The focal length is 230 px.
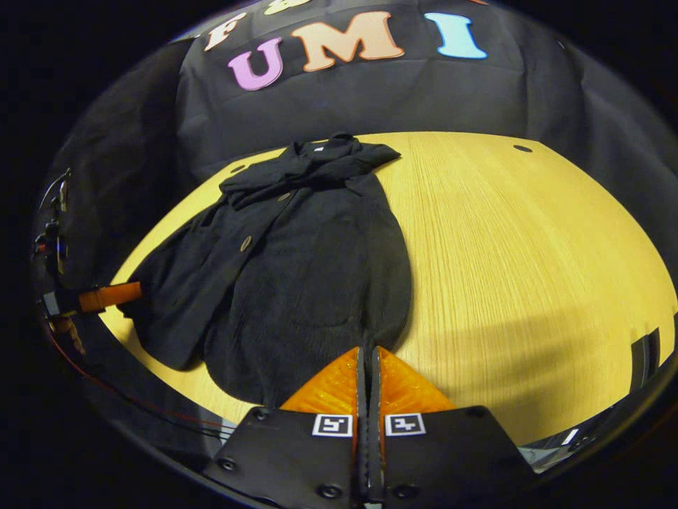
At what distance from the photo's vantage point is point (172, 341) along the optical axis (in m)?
0.188

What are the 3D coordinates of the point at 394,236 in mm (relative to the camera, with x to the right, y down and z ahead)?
(57, -22, 237)

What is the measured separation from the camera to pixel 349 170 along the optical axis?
0.357 meters

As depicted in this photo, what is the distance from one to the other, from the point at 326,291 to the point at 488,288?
0.142m

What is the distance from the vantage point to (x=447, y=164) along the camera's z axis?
38.9 centimetres

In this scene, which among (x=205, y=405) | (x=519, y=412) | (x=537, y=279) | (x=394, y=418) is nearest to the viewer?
(x=394, y=418)

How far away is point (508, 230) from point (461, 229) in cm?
6.2

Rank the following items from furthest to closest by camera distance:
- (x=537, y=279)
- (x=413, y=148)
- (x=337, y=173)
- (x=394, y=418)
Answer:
(x=413, y=148), (x=337, y=173), (x=537, y=279), (x=394, y=418)

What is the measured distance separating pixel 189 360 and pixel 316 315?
0.479 feet

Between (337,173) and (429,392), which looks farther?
(337,173)

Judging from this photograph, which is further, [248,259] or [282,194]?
[282,194]

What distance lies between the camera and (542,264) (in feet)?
0.564

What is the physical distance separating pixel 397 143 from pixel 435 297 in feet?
1.744

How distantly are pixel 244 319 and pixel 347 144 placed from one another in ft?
1.550

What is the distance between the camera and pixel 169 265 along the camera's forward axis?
0.966ft

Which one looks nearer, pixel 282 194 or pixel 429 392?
pixel 429 392

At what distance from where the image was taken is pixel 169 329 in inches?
7.95

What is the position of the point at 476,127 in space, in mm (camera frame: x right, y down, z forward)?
(456, -527, 603)

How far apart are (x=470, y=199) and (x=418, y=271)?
17.6 cm

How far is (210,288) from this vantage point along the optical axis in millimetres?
236

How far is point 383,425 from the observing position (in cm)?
5.9

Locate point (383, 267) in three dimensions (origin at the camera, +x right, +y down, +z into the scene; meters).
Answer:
(0.040, 0.013, 0.208)

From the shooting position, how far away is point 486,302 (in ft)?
0.527
